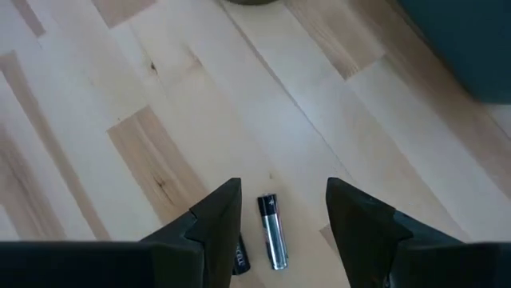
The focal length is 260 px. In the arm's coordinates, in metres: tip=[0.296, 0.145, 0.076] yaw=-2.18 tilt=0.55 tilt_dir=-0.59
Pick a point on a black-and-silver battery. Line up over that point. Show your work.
Black-and-silver battery: pixel (267, 201)
Going straight down, the gripper lands at: (274, 191)
Offset right in the image ≈ -0.006 m
Offset up in the image ≈ -0.007 m
Image right, in the arm's axes = (cos(yaw), sin(yaw)) = (cos(-2.18), sin(-2.18)) = (-0.572, -0.820)
Image up, in the arm's axes = (-sin(yaw), cos(yaw)) = (0.820, -0.572)
Move = offset right · image right + offset up · image up = -0.006 · (-0.572, -0.820) + (-0.007) · (0.820, -0.572) = (-0.002, 0.009) m
Goal = tip + move = (0.296, 0.145) + (-0.002, 0.009) = (0.294, 0.154) m
Length of the move = √((-0.002)² + 0.009²) = 0.009 m
Already lined up (within 0.02 m)? 0.009 < 0.02, so yes
